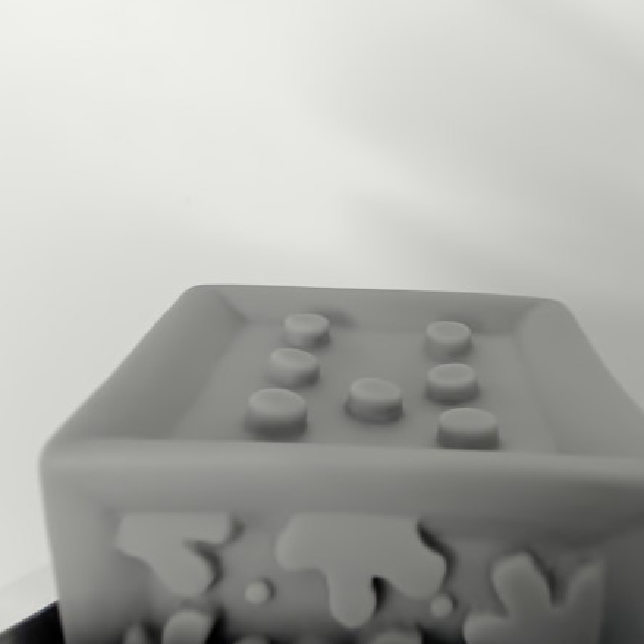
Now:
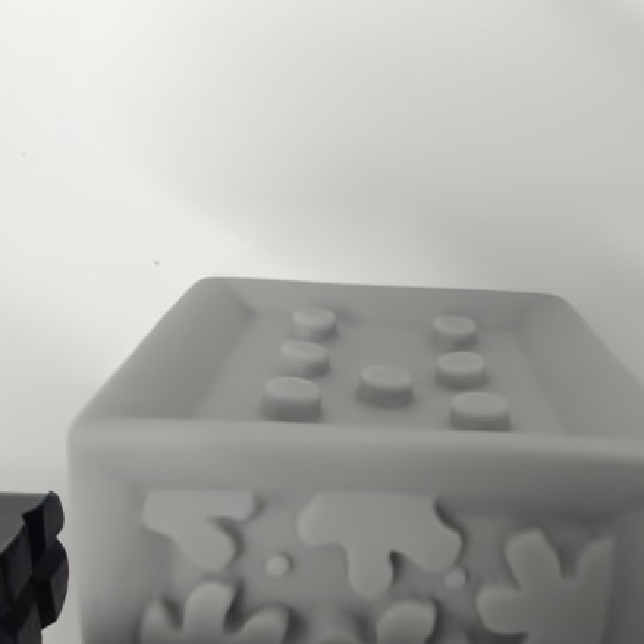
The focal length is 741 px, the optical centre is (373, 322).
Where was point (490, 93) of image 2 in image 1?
[501, 199]
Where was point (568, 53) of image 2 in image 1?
[535, 179]
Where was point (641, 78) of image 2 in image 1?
[569, 187]
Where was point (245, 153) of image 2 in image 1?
[393, 234]
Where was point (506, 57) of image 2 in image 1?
[508, 183]
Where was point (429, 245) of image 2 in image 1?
[478, 268]
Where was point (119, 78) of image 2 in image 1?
[337, 206]
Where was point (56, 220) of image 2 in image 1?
[308, 270]
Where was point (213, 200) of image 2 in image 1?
[378, 255]
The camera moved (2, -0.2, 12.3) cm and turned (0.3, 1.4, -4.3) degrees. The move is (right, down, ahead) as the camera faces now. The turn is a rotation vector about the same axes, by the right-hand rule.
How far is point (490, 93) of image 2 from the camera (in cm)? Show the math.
Match in image 1: (501, 199)
Lens distortion: small
Corrected for the turn = (501, 199) rotated by (-0.3, -1.4, 4.3) degrees = (491, 213)
Disparity in y = 213 - 93 = 120 px
Pixels from centre = 213 - 322 = -109 px
Depth = (focal length * move down - pixels from centre * move ahead) / disparity = (741 * (-0.2) - (-109) * 12.3) / 120 = (-148.2 - (-1340.7)) / 120 = 1192.5 / 120 = 9.9 cm
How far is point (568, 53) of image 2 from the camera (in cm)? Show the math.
Match in image 1: (535, 179)
Lens distortion: small
Corrected for the turn = (535, 179) rotated by (-0.3, -1.4, 4.3) degrees = (526, 196)
Disparity in y = 196 - 53 = 143 px
Pixels from centre = 196 - 322 = -126 px
Depth = (focal length * move down - pixels from centre * move ahead) / disparity = (741 * (-0.2) - (-126) * 12.3) / 143 = (-148.2 - (-1549.8)) / 143 = 1401.6 / 143 = 9.8 cm
